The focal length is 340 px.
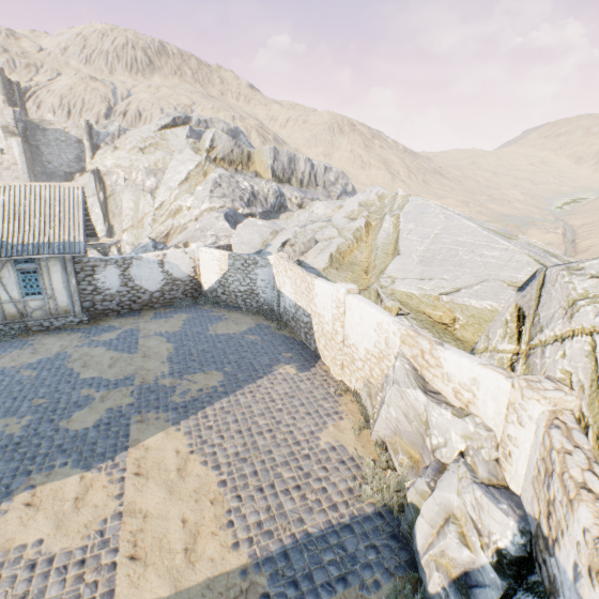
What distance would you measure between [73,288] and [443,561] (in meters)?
17.5

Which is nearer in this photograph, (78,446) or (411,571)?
(411,571)

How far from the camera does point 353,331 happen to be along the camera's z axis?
34.6 feet

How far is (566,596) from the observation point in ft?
12.0

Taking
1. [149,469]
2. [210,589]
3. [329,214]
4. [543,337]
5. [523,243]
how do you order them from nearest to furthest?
[210,589], [543,337], [149,469], [523,243], [329,214]

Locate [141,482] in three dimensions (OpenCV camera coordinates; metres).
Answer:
(-3.44, 4.00, 7.68)

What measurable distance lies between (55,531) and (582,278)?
11.5 metres

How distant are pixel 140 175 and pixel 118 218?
20.6 ft

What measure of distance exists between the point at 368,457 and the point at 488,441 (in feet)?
9.76

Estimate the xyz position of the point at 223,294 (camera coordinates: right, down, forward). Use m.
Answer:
(-4.30, -0.31, 19.49)

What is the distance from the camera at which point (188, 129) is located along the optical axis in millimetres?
44273

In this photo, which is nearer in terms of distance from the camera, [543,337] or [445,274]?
[543,337]

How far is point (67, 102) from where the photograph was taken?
233 feet

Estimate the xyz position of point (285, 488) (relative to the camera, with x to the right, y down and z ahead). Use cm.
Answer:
(-30, 406, 749)

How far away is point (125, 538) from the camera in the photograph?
648 cm

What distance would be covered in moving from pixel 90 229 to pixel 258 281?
10004mm

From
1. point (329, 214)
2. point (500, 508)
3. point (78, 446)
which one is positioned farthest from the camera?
point (329, 214)

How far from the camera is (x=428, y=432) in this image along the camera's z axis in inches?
280

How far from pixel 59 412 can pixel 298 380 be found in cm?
710

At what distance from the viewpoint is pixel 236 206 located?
2864 centimetres

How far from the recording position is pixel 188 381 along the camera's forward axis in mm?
11665

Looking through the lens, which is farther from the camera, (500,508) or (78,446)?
(78,446)

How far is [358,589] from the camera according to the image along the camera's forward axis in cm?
560
